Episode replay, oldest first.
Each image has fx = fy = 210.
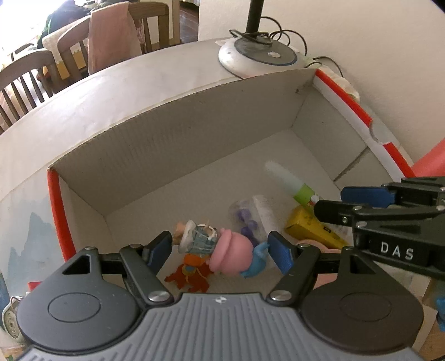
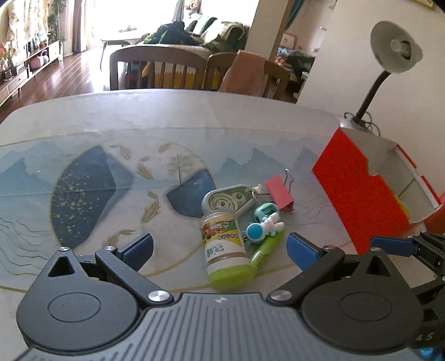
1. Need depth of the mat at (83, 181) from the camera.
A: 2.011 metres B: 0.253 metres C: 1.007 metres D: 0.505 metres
B
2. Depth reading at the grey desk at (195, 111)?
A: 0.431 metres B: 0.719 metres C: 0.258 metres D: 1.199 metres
A
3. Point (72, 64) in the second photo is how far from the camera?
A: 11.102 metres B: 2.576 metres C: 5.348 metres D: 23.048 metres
B
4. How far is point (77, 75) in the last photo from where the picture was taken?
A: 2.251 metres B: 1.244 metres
A
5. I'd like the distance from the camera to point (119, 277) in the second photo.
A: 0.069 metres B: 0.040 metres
A
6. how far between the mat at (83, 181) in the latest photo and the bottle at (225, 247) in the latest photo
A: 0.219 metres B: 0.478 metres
A
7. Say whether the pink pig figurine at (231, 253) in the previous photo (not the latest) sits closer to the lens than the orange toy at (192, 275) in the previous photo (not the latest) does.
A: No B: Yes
B
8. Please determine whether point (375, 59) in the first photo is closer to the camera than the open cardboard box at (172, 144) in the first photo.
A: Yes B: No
B
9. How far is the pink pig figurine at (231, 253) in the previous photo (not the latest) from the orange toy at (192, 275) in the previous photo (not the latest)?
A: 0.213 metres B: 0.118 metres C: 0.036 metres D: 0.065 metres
D
